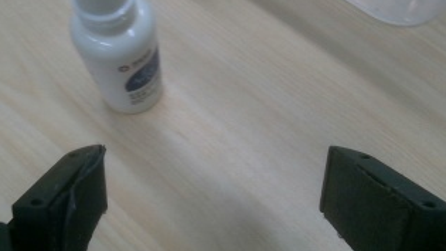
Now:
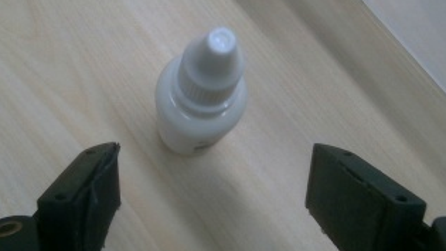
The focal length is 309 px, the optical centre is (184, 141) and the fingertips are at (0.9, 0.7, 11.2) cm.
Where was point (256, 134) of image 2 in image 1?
[198, 84]
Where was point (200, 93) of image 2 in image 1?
out of view
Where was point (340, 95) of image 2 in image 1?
[272, 36]
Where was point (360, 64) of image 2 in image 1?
[285, 6]
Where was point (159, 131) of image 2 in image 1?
[103, 97]
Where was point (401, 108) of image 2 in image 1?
[335, 35]
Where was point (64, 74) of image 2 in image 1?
[8, 64]
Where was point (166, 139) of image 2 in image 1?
[109, 101]
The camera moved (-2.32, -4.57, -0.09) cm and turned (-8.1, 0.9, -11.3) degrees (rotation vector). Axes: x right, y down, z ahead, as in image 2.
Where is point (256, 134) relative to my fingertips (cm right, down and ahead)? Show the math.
In image 1: (198, 84)
Lens distortion: small
Corrected for the turn = (198, 84) rotated by (8.1, -0.9, 11.3) degrees = (209, 41)
Parallax in y = 41 - 134 = -93 px
Pixels from centre = 41 - 141 = -100 px
Depth = (focal length * move down - pixels from centre * move ahead) / parallax = (309 * (-4.57) - (-100) * (-0.09)) / (-93) = (-1412.13 - 9) / (-93) = -1421.13 / (-93) = 15.3 cm
Right of the camera = (x - centre x) * depth / focal length = (256 - 184) * 15.3 / 309 = 3.6 cm
Down from the camera = (y - centre y) * depth / focal length = (134 - 141) * 15.3 / 309 = -0.3 cm
From the fingertips = (right, down, depth) - fingertips = (3.6, -0.3, 15.3) - (0.9, 0.7, 11.2) = (2.7, -1.0, 4.1) cm
Would closing now pinch that exact spot? no
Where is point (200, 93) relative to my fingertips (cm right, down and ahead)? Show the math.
In image 1: out of view, so can't triangulate
Depth: about 8.2 cm
Right of the camera = (x - centre x) * depth / focal length = (200 - 184) * 8.2 / 309 = 0.4 cm
Down from the camera = (y - centre y) * depth / focal length = (93 - 141) * 8.2 / 309 = -1.3 cm
From the fingertips = (right, down, depth) - fingertips = (0.4, -1.3, 8.2) - (0.9, 0.7, 11.2) = (-0.5, -2.0, -3.0) cm
Would closing now pinch that exact spot? no
